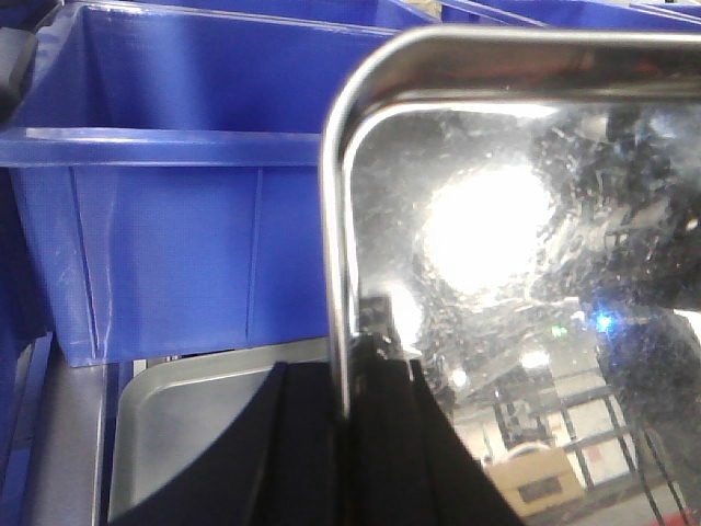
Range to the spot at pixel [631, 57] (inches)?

5.6 inches

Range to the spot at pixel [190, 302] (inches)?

14.5 inches

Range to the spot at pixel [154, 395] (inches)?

15.0 inches

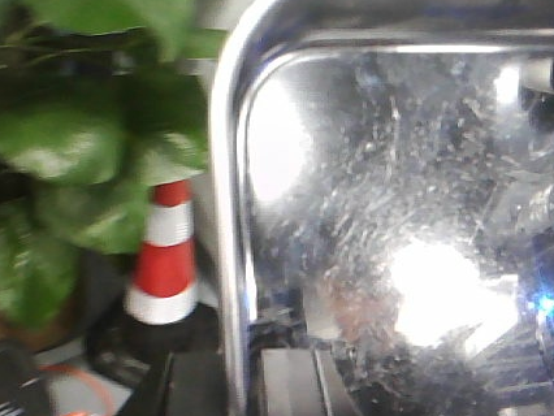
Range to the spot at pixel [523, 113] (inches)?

7.1 inches

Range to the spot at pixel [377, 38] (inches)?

6.4 inches

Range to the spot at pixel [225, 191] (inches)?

4.7 inches

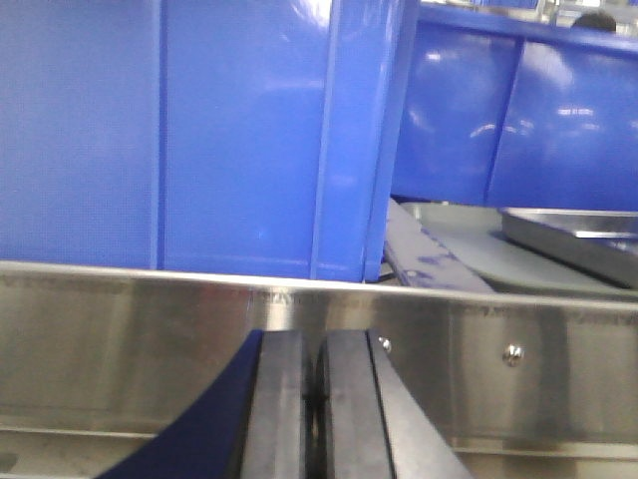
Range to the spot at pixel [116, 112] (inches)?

8.0 inches

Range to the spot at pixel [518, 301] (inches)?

8.5 inches

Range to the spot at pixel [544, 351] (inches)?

8.7 inches

